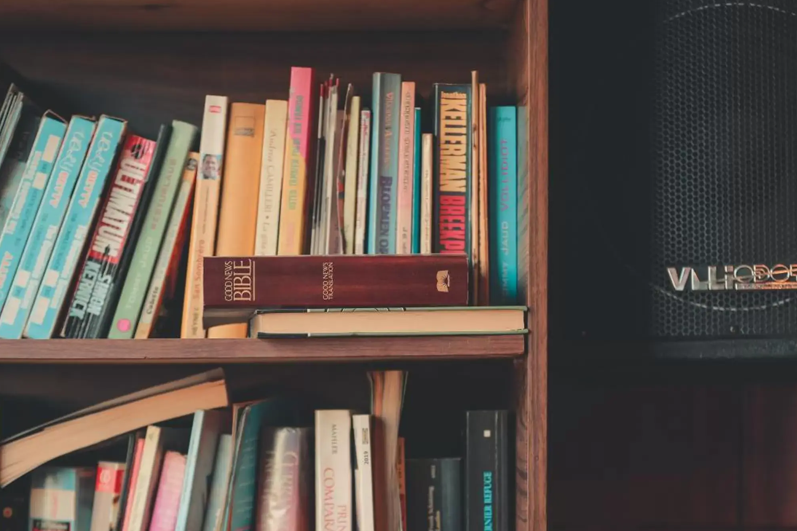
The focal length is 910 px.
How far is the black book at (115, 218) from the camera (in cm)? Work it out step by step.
Edge pixels: (162, 124), (90, 338)
Physical size: about 25.7 cm
Size in pixels = sqrt((162 - 90)^2 + (338 - 124)^2) = 226 px
Depth = focal length * physical size / size in pixels = 910 * 25.7 / 226 = 103.5 cm
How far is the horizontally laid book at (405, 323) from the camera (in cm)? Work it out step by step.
Edge pixels: (251, 325), (526, 320)
Physical size: about 28.5 cm
Size in pixels = sqrt((526 - 251)^2 + (325 - 320)^2) = 275 px
Depth = focal length * physical size / size in pixels = 910 * 28.5 / 275 = 94.3 cm
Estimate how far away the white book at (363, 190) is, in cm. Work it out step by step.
Edge pixels: (366, 109), (360, 254)
Physical size: about 16.4 cm
Size in pixels = sqrt((366 - 360)^2 + (254 - 109)^2) = 145 px
Depth = focal length * physical size / size in pixels = 910 * 16.4 / 145 = 102.9 cm
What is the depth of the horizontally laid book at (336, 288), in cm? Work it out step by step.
Edge pixels: (202, 291), (470, 288)
Physical size: about 27.9 cm
Size in pixels = sqrt((470 - 202)^2 + (291 - 288)^2) = 268 px
Depth = focal length * physical size / size in pixels = 910 * 27.9 / 268 = 94.7 cm
